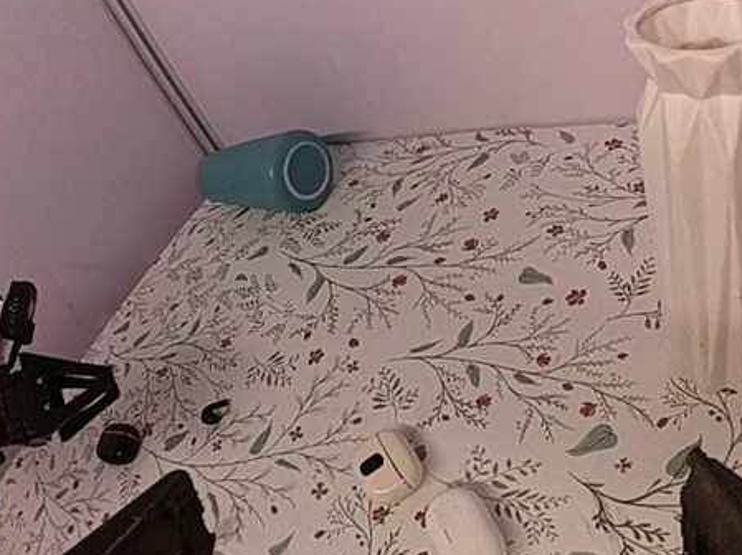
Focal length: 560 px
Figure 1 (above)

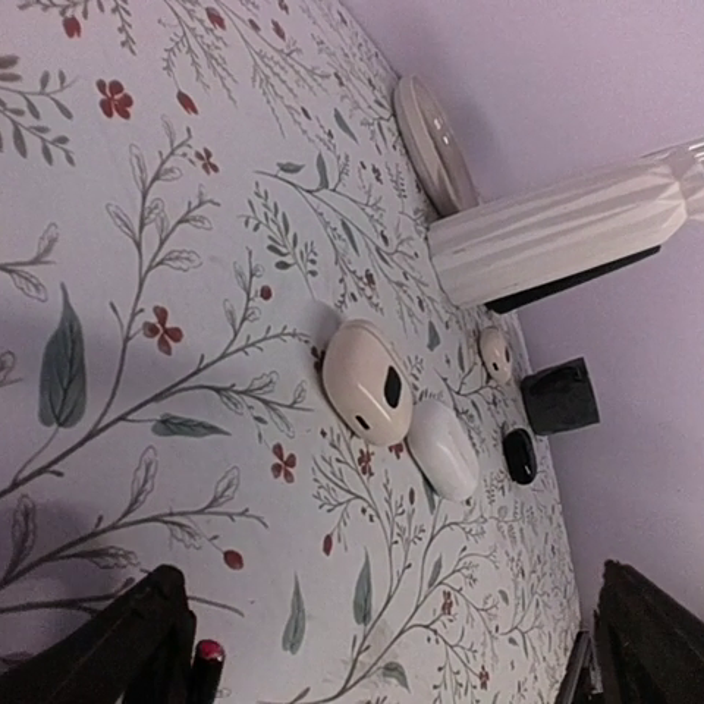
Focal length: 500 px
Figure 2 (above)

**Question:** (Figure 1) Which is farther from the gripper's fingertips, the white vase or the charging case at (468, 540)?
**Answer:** the charging case

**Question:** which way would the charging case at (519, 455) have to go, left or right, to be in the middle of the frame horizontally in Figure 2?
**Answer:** left

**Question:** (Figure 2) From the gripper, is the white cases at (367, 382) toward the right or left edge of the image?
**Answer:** left

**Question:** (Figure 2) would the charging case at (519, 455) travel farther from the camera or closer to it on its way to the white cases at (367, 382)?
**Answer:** closer

